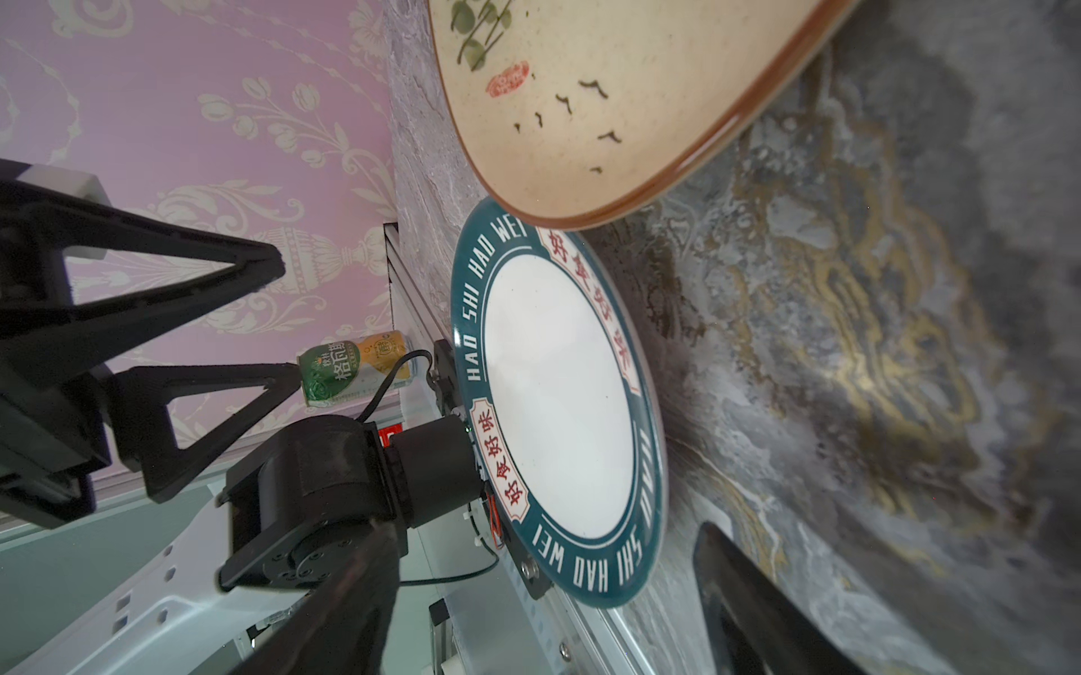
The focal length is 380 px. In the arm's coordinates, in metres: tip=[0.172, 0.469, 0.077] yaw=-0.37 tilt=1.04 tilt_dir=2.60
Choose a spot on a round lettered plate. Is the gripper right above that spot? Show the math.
Round lettered plate: at (553, 373)
Where the gripper would land: (658, 482)
Error right in the picture ≈ -0.079 m
Error up in the picture ≈ -0.001 m
Picture right, in the arm's axes = (cos(yaw), sin(yaw)) = (cos(-0.37), sin(-0.37)) = (0.932, -0.362)
Picture up, in the arm's axes = (-sin(yaw), cos(yaw)) = (0.362, 0.932)
Move = error right · picture right + error up · picture up = -0.079 · (0.932, -0.362) + (-0.001) · (0.362, 0.932) = (-0.074, 0.028) m
Target = tip + move = (0.172, 0.469) + (-0.074, 0.028) = (0.098, 0.497) m
Length of the move = √((-0.074)² + 0.028²) = 0.079 m
Lined up (within 0.02 m)? 0.079 ≥ 0.02, so no
